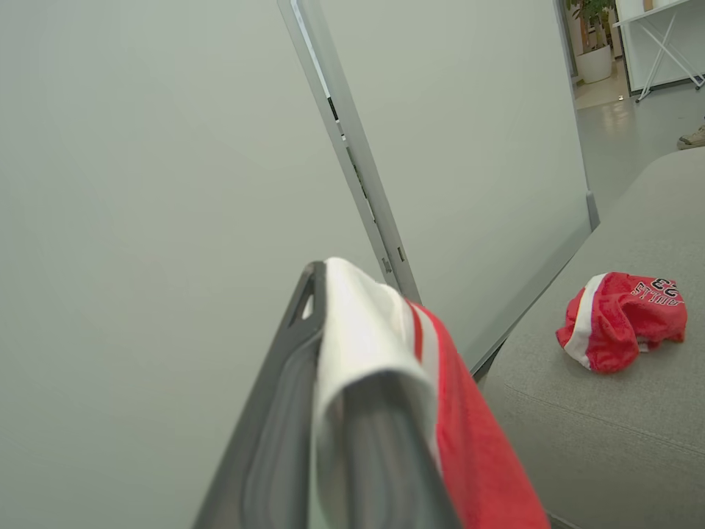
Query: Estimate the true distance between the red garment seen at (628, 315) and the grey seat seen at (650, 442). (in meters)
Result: Best guess: 0.154 m.
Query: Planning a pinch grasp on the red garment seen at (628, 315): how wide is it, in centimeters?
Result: Close to 12.0 cm.
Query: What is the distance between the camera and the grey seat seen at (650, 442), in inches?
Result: Maybe 15.8 in.
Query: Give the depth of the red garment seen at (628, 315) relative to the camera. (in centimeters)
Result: It's about 45.7 cm away.
